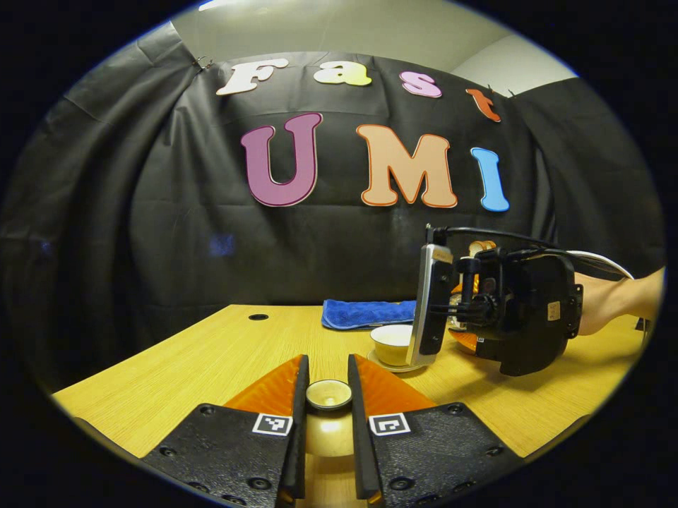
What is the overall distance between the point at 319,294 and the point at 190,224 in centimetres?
48.2

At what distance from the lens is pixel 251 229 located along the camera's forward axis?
25.14 inches

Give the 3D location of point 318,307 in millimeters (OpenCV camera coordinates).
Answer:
(-62, 185, 659)

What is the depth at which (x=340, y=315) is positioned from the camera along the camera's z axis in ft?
1.539

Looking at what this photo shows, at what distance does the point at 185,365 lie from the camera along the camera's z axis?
23.5cm

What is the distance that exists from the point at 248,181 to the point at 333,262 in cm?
39.2

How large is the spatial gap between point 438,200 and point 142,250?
37.21 inches

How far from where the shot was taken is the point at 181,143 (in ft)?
1.799

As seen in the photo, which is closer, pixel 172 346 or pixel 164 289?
pixel 172 346

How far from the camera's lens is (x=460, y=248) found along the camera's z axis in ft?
2.216

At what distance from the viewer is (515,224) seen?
686 mm

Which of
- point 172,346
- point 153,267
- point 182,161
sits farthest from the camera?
point 182,161

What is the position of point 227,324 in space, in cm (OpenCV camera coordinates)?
(-26.2, 19.0, 46.3)

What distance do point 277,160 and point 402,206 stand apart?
409mm

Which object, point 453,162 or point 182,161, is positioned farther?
point 453,162

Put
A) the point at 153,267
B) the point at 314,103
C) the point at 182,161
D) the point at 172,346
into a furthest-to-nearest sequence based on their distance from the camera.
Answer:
1. the point at 314,103
2. the point at 182,161
3. the point at 153,267
4. the point at 172,346

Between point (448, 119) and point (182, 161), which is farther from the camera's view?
point (448, 119)

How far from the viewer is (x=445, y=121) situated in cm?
65.9

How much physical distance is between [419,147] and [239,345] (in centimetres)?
80.5

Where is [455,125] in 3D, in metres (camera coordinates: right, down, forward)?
(0.461, -0.574, 0.662)

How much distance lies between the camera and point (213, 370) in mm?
242

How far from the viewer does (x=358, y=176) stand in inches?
25.26

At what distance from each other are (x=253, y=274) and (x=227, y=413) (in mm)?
632
